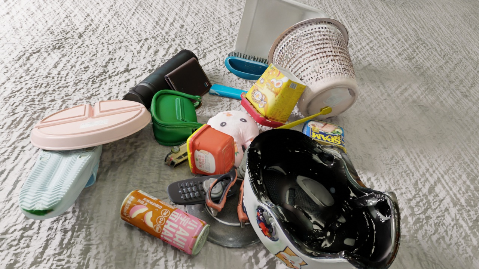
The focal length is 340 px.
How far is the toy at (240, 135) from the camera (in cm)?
77.4
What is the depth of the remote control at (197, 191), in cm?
62.7
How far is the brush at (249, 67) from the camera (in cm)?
99.8
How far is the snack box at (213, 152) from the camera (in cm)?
68.4
